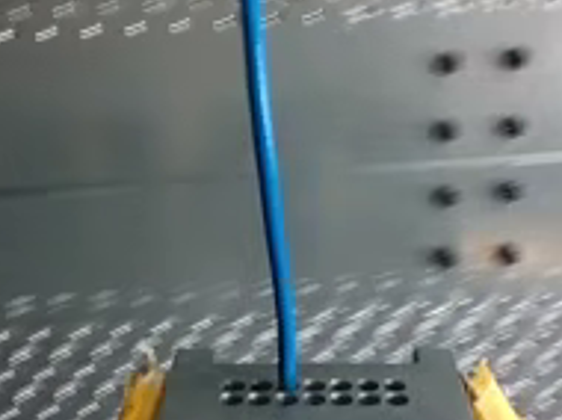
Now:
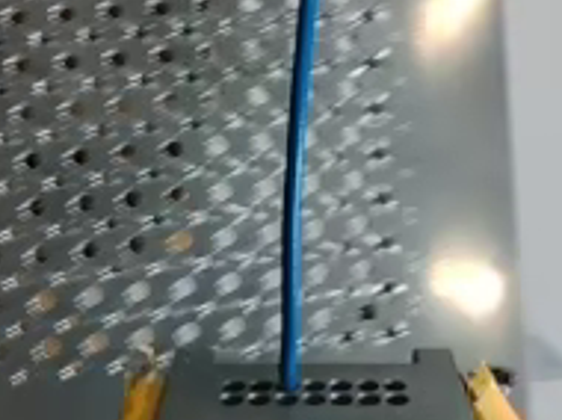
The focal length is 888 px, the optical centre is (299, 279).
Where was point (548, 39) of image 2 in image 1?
out of view
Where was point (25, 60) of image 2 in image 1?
out of view
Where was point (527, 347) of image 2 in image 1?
out of view
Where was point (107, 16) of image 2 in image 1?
out of view
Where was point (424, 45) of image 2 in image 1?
out of view
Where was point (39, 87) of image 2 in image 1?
out of view
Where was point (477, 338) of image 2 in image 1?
out of view
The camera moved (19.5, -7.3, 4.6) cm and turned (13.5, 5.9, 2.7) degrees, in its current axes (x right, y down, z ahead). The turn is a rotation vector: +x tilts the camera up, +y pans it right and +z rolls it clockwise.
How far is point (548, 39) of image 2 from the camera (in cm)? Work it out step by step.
Same point in image 1: out of view, so can't triangulate
Depth by eye ≈ 41.4 cm
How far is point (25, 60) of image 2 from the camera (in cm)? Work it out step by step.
Same point in image 1: out of view, so can't triangulate
Depth by eye ≈ 37.6 cm
